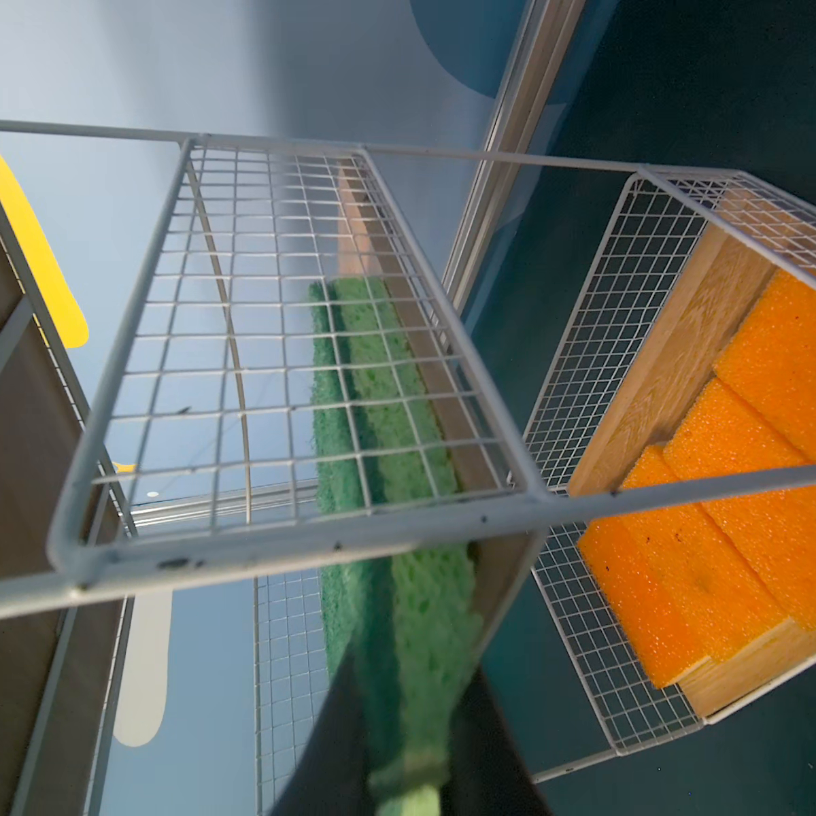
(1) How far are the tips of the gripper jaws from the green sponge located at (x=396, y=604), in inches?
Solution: About 0.9 in from the green sponge located at (x=396, y=604).
